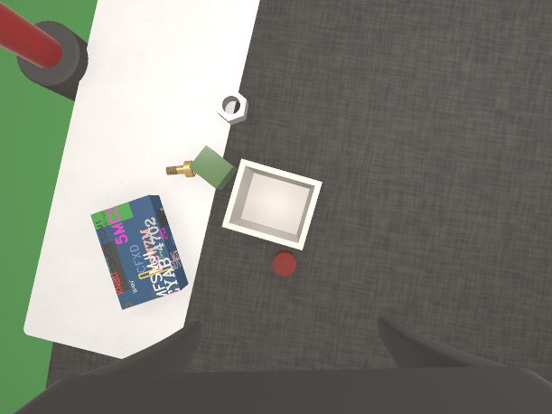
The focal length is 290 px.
Operator: How far from the camera would you say the box at (139,250) is (inches)? Answer in JSON.
Robot: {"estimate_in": 15.1}
Operator: Need depth of the block at (212,168) from the camera. (Unit: inches) Answer in JSON.
Robot: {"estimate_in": 14.8}
Operator: How far is the bolt at (181,170) from me, looking through this camera (inches)? Answer in JSON.
Robot: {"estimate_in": 15.5}
Operator: depth of the point at (352,197)
(Unit: inches) Answer in JSON.
Robot: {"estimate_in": 15.9}
